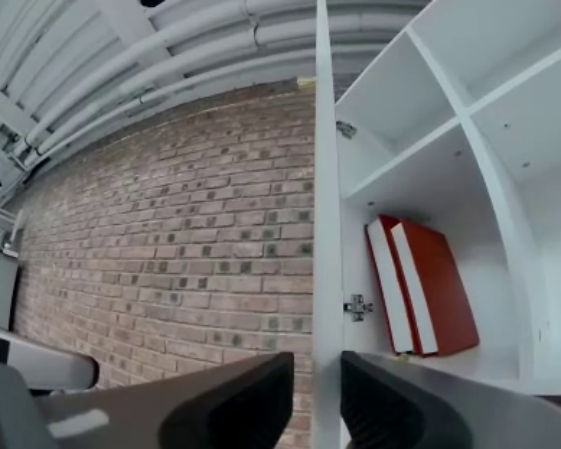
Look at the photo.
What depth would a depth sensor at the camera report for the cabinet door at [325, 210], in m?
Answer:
0.123 meters, roughly.
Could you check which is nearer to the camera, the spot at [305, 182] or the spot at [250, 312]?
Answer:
The spot at [250, 312] is in front.
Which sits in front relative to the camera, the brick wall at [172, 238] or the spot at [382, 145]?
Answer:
That would be the spot at [382, 145].
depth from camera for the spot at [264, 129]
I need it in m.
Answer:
Depth: 0.979 meters.
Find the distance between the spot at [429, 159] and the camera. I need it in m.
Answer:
Roughly 0.286 meters from the viewpoint.
